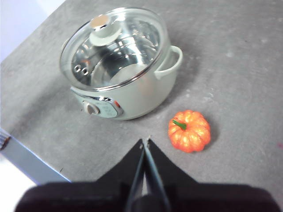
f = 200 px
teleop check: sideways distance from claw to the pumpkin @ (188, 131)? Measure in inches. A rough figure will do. 3 to the right
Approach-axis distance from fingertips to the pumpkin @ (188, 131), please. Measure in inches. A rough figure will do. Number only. 8
